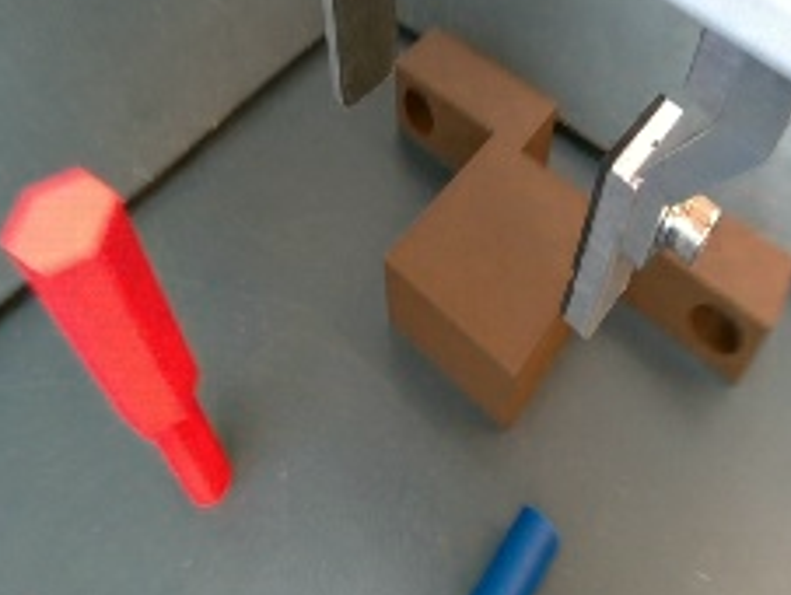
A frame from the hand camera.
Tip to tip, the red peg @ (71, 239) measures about 0.092 meters.
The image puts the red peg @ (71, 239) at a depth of 0.114 meters.
